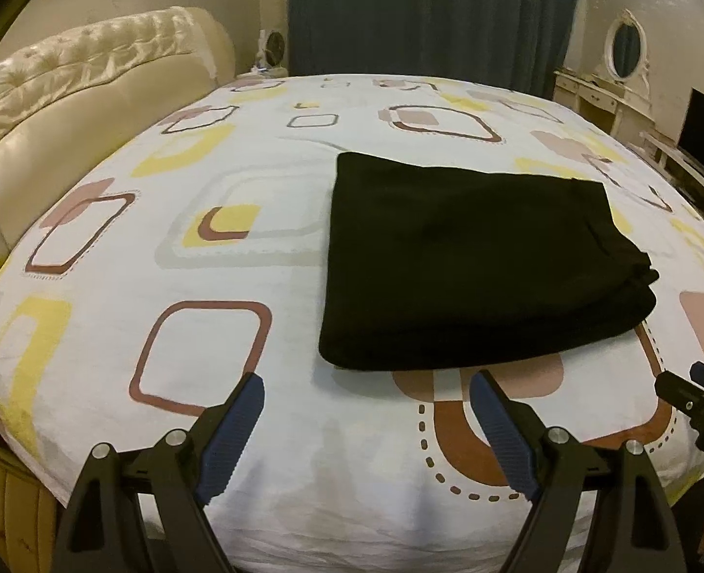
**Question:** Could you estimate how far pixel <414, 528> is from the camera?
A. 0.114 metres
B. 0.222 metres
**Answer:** A

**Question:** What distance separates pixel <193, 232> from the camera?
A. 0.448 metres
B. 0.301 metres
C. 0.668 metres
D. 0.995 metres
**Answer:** B

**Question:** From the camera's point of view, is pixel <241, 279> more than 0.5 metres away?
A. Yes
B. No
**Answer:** B

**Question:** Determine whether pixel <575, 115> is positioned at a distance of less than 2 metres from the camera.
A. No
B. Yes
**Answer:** B

